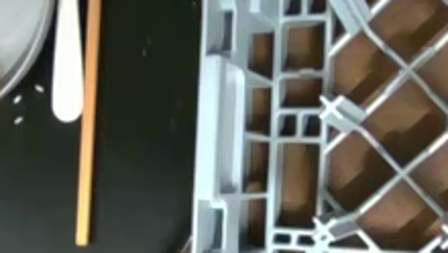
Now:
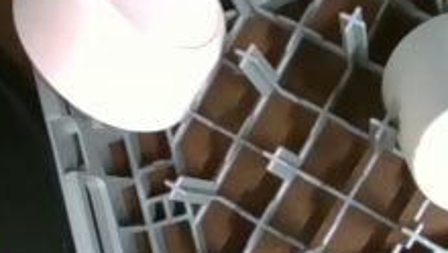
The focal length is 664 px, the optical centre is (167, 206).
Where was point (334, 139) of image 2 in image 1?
out of view
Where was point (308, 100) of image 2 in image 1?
out of view
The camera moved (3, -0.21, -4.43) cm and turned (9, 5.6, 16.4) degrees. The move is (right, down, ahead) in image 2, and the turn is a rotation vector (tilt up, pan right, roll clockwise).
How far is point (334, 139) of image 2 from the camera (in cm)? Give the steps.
In image 1: out of view, so can't triangulate
Depth ≈ 40.1 cm
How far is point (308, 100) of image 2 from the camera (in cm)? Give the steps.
In image 1: out of view, so can't triangulate
Depth ≈ 40.4 cm
